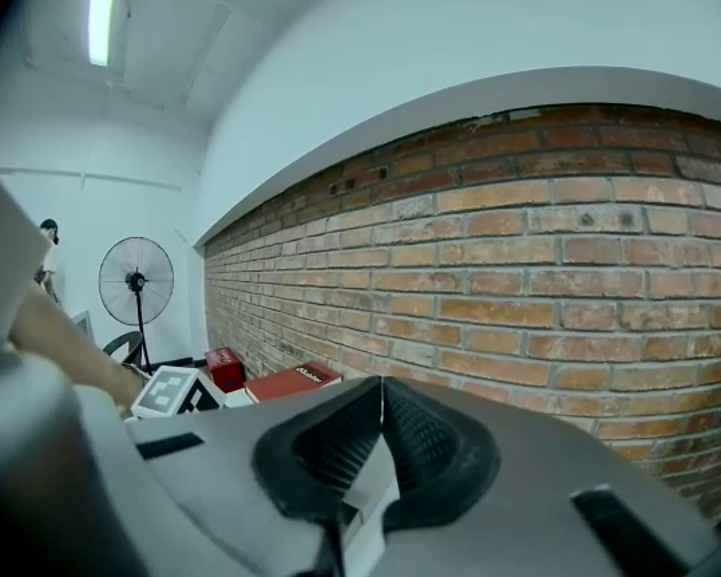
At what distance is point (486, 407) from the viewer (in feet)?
0.232

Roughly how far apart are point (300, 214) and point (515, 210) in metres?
0.692

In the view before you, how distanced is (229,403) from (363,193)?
27.28 inches

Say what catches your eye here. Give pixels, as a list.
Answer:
- pedestal fan (137, 285)

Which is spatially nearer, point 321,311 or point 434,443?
point 434,443

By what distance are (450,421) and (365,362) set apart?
513 mm

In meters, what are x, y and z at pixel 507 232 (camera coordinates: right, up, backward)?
(0.276, 0.103, -0.312)

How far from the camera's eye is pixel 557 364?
0.261 meters

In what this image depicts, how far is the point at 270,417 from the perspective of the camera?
2.77 inches

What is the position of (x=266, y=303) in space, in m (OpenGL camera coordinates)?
(-0.440, -0.073, -0.925)

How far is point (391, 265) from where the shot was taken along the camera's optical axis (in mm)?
487

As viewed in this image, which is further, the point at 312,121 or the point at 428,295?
the point at 312,121

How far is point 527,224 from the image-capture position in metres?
0.285

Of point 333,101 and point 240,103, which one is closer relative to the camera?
point 333,101

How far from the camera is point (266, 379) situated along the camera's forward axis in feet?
1.854

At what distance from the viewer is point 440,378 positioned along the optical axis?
0.416m

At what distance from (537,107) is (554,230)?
0.876 feet

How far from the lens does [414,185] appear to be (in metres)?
0.432
